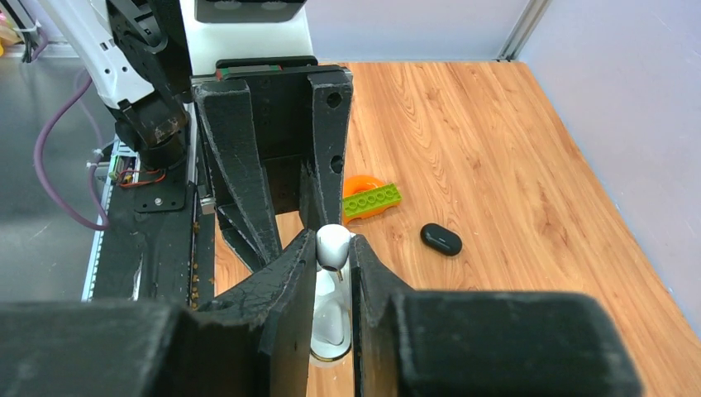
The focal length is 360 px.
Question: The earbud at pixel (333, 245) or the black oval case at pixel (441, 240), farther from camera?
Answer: The black oval case is further.

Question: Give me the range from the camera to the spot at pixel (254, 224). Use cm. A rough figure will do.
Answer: Depth: 17 centimeters.

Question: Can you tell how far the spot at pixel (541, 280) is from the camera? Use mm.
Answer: Depth: 553 millimeters.

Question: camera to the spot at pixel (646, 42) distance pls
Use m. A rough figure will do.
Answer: 0.58 meters from the camera.

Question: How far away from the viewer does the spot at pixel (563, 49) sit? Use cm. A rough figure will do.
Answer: It's 74 centimeters away.

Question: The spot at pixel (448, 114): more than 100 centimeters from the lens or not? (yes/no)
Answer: No.

